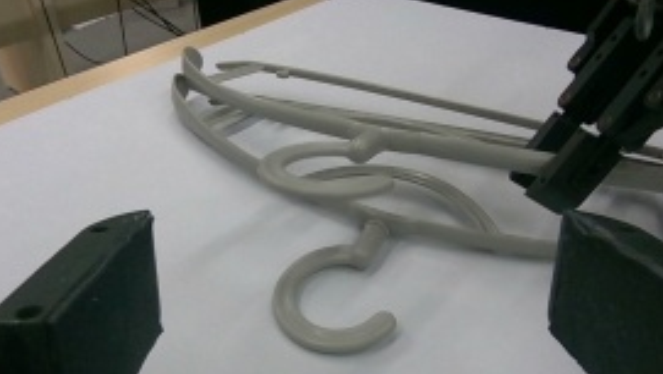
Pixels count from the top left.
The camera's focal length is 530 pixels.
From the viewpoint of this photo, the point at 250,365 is 0.230 meters away.
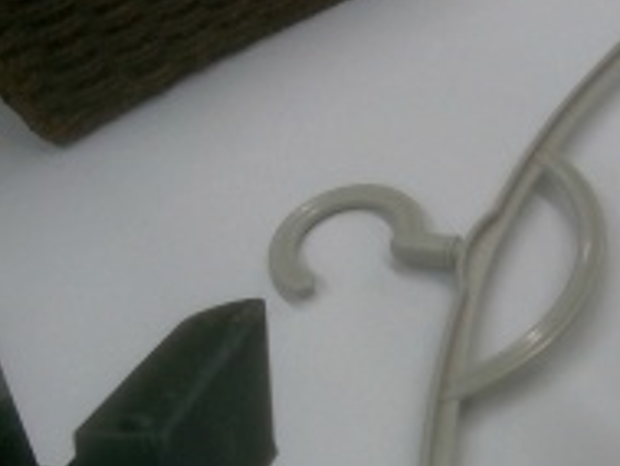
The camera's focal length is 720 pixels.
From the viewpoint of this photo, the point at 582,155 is 0.294 meters away.
